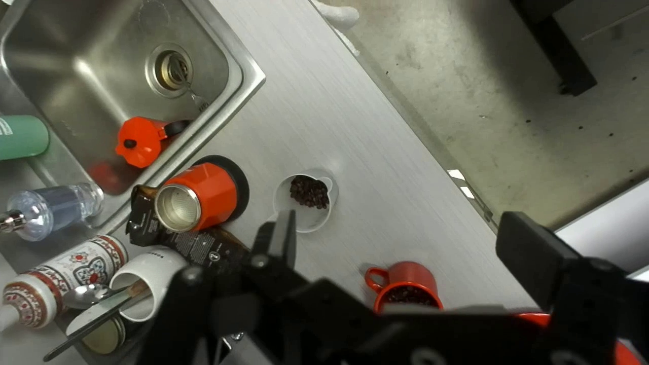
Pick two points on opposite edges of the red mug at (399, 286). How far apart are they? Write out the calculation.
Real size ≈ 9.5 cm
Edge pixels: (371, 288), (436, 284)
Apparent size = √((436 − 371)² + (288 − 284)²) = 65 px
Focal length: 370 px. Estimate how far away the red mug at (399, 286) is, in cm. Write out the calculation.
Depth = focal length × real size ÷ apparent size = 370 × 9.5 ÷ 65 = 54.1 cm
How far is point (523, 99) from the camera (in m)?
1.363
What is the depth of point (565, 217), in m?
1.411
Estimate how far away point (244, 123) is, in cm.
61.4
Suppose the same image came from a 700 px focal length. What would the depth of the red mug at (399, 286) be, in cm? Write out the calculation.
Depth = focal length × real size ÷ apparent size = 700 × 9.5 ÷ 65 = 102.3 cm
